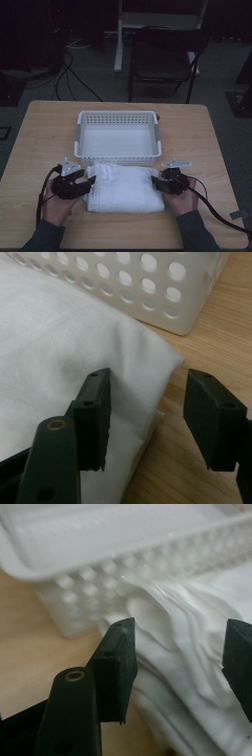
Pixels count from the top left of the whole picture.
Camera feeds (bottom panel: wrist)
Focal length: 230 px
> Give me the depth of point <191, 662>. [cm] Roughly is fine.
14 centimetres.
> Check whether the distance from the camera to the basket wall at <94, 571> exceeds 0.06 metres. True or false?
True.
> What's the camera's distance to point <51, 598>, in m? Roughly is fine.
0.15 metres.
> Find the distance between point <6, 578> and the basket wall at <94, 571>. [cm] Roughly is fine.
13 centimetres.
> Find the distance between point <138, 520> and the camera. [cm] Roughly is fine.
30 centimetres.
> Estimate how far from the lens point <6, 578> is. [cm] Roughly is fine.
24 centimetres.
